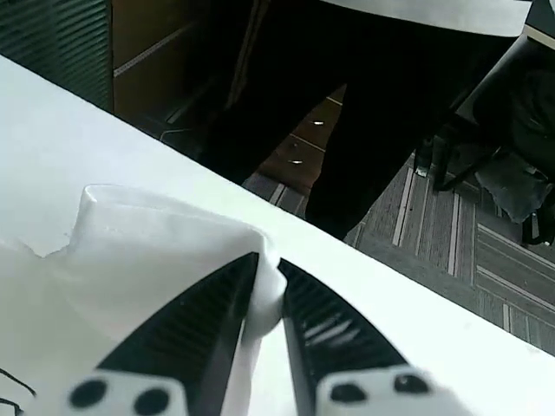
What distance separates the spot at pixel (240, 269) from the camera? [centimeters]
12.5
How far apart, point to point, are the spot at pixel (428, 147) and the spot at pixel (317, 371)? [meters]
1.974
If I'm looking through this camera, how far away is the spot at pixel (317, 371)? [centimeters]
8.3
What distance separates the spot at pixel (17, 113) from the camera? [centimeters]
40.6
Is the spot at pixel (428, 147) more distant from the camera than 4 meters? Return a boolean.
false
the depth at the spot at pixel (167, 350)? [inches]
3.5
